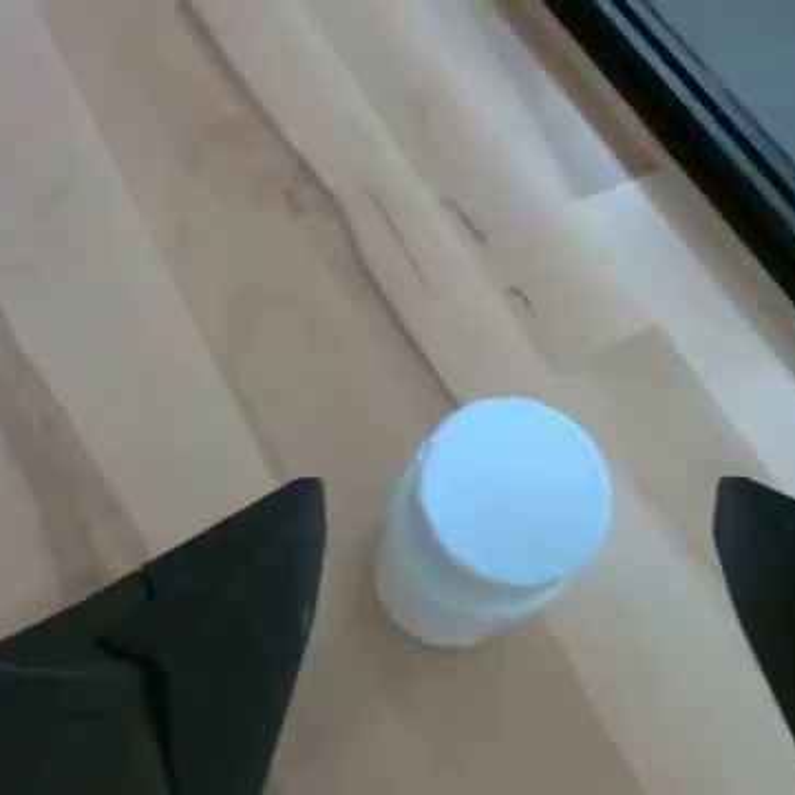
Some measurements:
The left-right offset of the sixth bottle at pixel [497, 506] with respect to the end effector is 0.6 cm left.
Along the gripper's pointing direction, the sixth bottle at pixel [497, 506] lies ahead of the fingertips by 1.6 cm.
